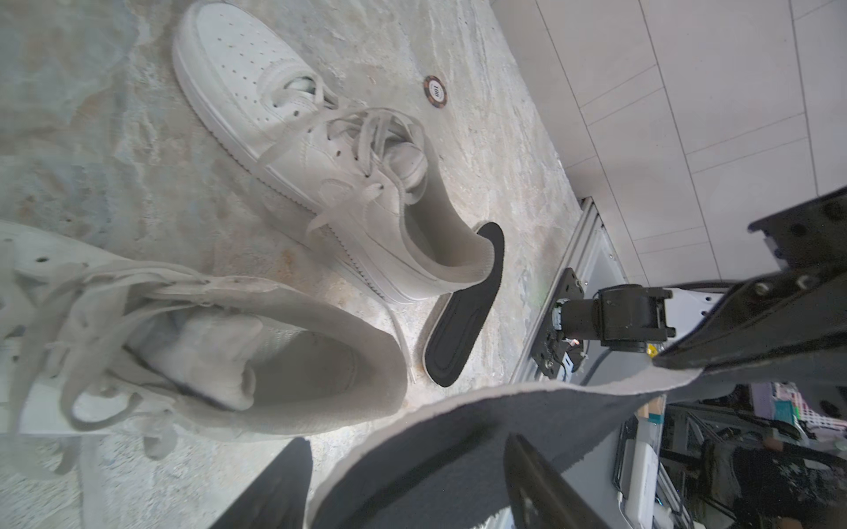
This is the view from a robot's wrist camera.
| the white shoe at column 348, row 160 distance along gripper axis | 14.7 centimetres |
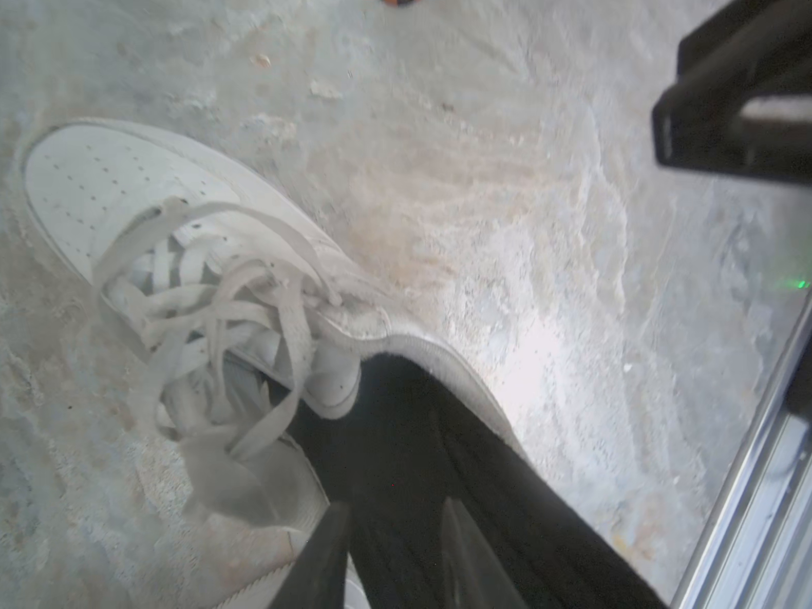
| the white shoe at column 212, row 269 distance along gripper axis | 6.2 centimetres |
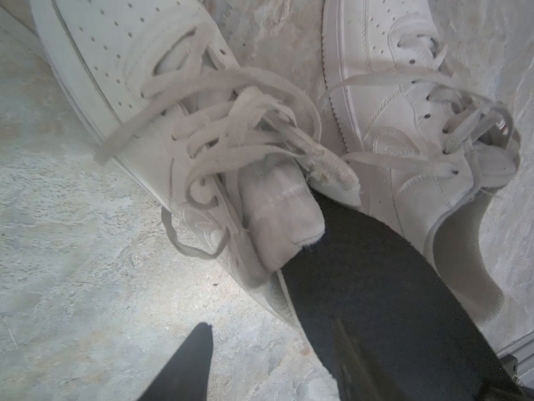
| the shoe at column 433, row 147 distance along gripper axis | 9.1 centimetres |
